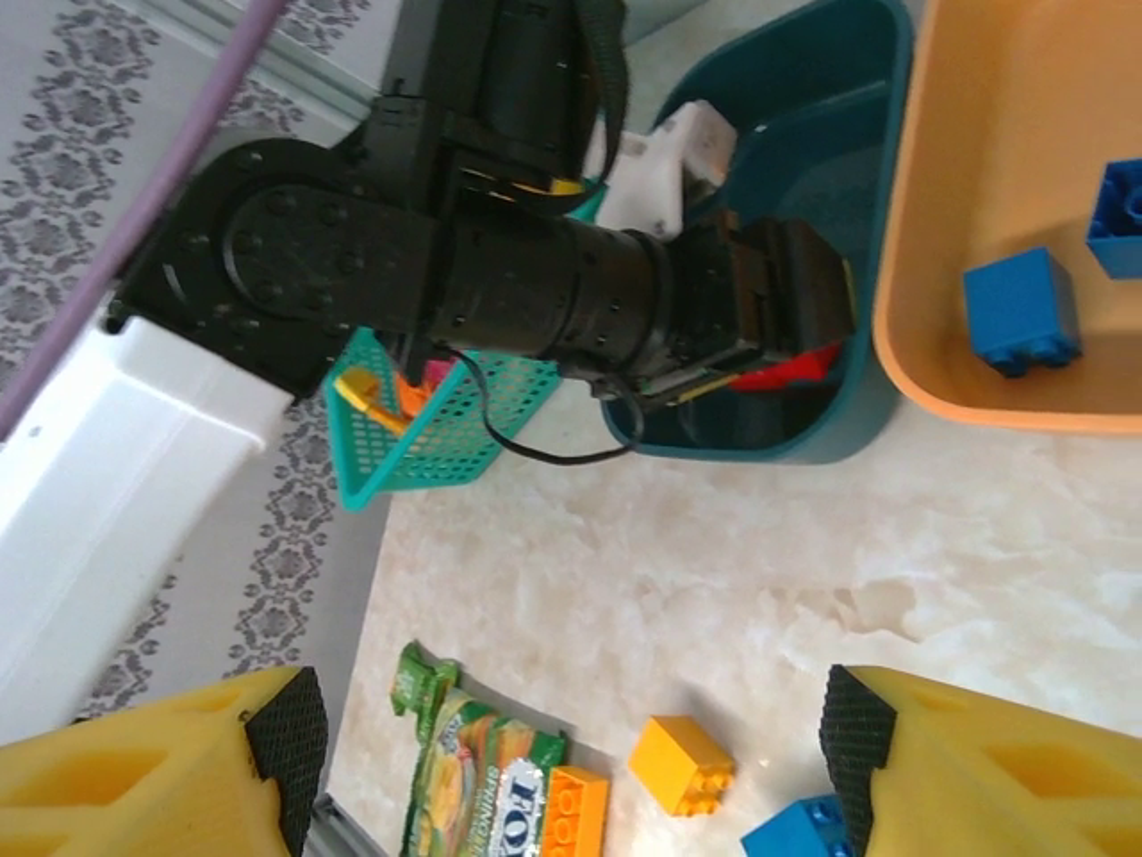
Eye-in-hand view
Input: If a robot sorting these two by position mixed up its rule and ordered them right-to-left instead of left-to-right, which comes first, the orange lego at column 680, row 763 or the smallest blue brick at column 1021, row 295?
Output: The smallest blue brick
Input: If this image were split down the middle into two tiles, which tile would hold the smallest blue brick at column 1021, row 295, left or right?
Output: Right
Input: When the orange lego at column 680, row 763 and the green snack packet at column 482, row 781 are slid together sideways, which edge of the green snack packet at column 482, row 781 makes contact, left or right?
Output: Right
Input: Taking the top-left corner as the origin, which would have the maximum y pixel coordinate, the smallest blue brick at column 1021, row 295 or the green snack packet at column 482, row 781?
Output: The green snack packet
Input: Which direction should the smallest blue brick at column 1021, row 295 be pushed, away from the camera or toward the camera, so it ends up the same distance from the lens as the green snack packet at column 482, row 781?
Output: Away from the camera
